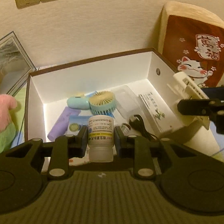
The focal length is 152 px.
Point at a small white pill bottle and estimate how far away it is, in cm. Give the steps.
Position in the image: (100, 136)
Endpoints: (101, 114), (101, 162)
Size in the image = 162 - 114 = 48 px
Actual size ≈ 4.7 cm
Depth = focal length * actual size / size in the image = 152 * 4.7 / 48 = 14.9 cm
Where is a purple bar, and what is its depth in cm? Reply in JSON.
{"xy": [63, 124], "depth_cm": 33.9}
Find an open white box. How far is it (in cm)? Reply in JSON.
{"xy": [85, 77], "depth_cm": 39.7}
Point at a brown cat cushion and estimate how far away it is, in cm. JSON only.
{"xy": [201, 51], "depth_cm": 36.5}
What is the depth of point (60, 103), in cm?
41.7
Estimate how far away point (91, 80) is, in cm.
41.1
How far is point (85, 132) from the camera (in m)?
0.14
